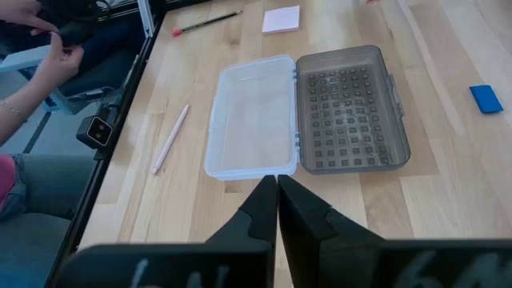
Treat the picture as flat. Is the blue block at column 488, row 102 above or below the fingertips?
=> above
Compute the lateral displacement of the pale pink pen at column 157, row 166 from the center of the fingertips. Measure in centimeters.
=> left by 18.2
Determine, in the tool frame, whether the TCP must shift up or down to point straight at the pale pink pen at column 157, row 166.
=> down
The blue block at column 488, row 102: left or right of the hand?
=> right
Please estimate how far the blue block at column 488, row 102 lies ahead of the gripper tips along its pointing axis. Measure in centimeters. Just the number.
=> 25.8
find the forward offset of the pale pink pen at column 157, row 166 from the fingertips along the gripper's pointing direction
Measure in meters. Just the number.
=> 0.293
